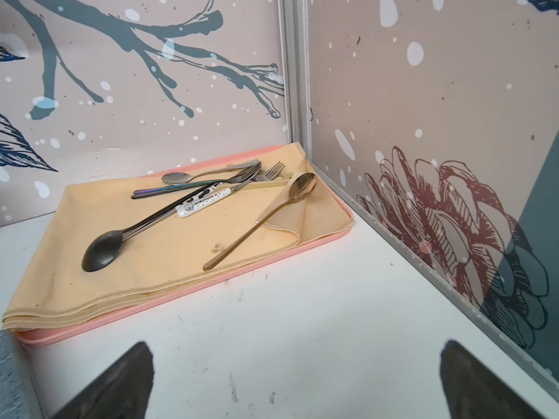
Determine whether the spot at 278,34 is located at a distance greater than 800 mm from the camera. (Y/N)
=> N.
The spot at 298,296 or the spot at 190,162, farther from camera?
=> spot at 190,162
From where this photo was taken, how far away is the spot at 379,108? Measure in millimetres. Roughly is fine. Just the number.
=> 402
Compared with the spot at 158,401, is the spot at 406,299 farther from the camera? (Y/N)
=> Y.
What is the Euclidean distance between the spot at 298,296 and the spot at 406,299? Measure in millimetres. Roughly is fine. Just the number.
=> 113
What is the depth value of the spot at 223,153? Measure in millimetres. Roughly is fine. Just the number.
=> 559
